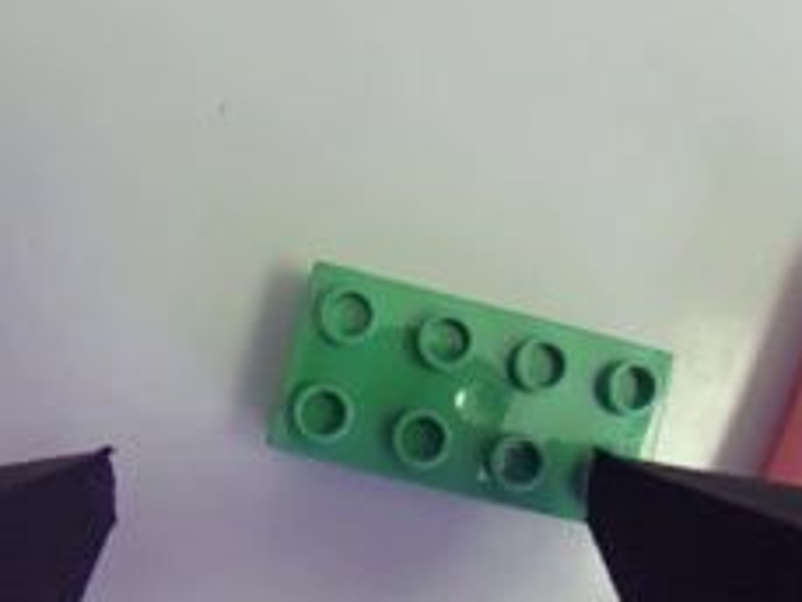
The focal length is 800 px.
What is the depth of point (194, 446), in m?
0.144
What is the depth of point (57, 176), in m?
0.152
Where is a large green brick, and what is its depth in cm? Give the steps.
Pixel: (457, 397)
Endpoints: (292, 352), (641, 444)
Apparent size = √((641 - 292)² + (444 - 352)²) = 361 px
Real size ≈ 6.0 cm
Depth = focal length × real size / apparent size = 800 × 6.0 / 361 = 13.3 cm
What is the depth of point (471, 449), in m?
0.125
